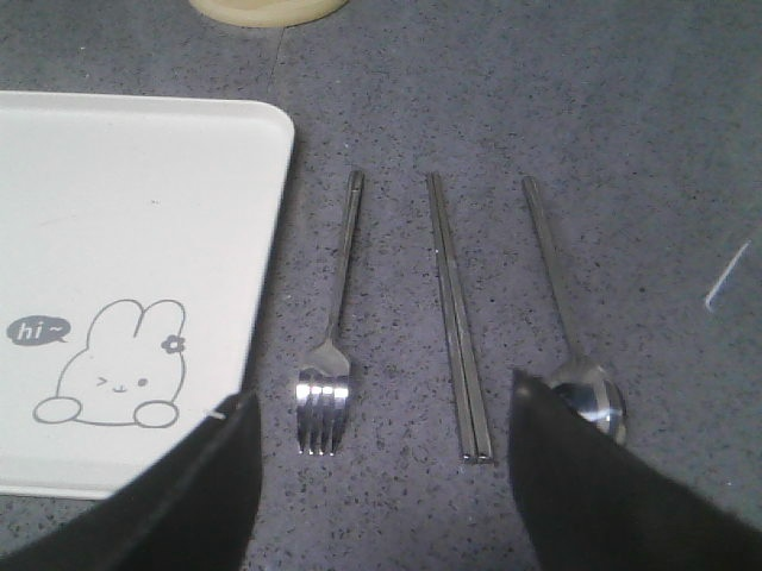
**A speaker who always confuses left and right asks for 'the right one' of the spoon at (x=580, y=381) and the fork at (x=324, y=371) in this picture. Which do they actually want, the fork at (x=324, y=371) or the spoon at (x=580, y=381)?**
the fork

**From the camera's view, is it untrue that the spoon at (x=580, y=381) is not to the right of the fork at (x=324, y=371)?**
yes

